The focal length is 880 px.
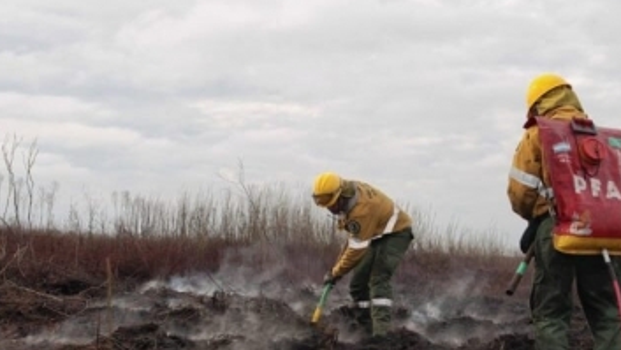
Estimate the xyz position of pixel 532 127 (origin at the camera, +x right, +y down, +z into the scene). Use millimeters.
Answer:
(1264, -275, 4939)

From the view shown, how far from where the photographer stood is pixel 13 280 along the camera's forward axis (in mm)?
11017

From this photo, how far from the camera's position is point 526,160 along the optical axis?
493 centimetres

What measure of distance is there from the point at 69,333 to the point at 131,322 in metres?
0.95

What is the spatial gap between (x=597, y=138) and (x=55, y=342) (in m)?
4.79

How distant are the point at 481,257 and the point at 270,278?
6222 mm

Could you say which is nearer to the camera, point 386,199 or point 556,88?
point 556,88

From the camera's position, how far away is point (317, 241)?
1747 centimetres

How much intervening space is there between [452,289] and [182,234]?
5.60 m

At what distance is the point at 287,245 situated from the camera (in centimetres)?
1707

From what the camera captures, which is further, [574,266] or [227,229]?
[227,229]

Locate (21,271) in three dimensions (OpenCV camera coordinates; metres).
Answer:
(-3.52, 1.21, 11.44)

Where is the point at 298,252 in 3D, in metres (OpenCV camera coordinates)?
(-0.22, 1.46, 16.66)

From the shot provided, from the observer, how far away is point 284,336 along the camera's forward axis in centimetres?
748

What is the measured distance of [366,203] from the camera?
8.07 metres

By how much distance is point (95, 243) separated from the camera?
14.9m

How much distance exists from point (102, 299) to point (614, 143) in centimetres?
707

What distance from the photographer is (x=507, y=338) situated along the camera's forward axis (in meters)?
7.19

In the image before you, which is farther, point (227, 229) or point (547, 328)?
point (227, 229)

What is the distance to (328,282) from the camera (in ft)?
26.0

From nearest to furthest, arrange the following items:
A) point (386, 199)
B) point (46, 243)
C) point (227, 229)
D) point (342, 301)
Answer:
point (386, 199), point (342, 301), point (46, 243), point (227, 229)

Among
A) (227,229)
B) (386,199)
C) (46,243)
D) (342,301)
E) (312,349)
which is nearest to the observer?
(312,349)

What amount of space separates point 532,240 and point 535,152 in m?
0.52
